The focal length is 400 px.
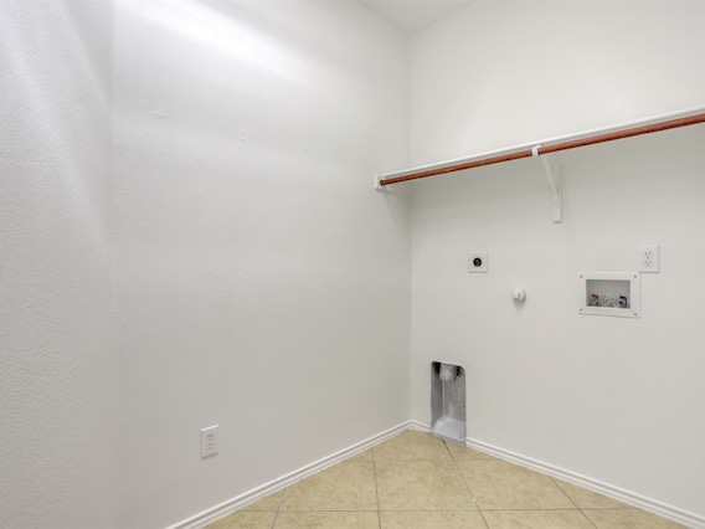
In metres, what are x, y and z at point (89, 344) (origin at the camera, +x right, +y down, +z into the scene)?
(-0.81, 0.25, 1.24)

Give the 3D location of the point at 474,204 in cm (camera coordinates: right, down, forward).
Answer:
(64, -32, 211)

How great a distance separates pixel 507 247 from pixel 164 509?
1796 mm

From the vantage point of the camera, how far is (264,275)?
169 centimetres

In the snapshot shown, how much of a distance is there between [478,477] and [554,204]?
128cm

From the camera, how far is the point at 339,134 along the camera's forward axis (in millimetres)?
2000

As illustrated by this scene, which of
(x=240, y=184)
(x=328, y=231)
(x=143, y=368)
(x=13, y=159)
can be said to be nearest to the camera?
(x=13, y=159)

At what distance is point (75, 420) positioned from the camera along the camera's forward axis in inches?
47.9

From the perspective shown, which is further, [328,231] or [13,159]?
[328,231]

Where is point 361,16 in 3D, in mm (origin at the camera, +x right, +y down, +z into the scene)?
(50, -1316, 2134)

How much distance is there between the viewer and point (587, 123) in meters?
1.74

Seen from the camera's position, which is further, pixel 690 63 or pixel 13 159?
pixel 690 63

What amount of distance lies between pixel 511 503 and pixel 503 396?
0.50 metres

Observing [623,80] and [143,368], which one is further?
[623,80]

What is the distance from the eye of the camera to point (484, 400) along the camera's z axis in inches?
81.0

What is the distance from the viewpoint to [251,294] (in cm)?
164

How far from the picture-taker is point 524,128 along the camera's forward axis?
76.2 inches

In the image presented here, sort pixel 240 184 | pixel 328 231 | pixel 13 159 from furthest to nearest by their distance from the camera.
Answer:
pixel 328 231 > pixel 240 184 > pixel 13 159

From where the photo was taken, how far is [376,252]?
2.18 m

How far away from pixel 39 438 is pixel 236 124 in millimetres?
1222

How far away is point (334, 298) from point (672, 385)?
55.6 inches

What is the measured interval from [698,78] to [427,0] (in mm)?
1290

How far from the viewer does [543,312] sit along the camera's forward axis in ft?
6.10
